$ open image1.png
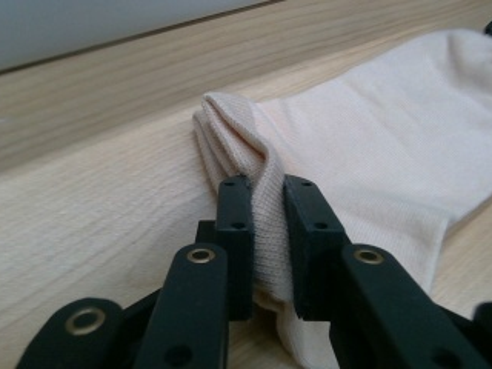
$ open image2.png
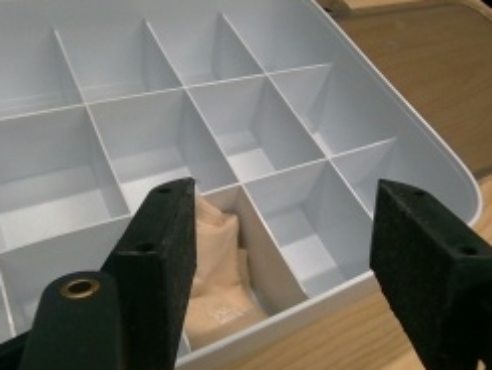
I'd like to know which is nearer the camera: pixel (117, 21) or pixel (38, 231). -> pixel (38, 231)
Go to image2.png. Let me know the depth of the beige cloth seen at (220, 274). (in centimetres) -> 22.7
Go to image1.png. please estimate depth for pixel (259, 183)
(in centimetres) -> 9.6
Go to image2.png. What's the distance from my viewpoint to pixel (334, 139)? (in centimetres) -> 34.3
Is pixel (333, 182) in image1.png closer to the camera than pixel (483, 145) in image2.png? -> Yep
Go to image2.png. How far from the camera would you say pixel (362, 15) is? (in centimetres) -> 49.5
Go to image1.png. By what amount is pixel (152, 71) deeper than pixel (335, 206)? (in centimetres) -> 3.2
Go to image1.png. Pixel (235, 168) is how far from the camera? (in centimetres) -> 10.3
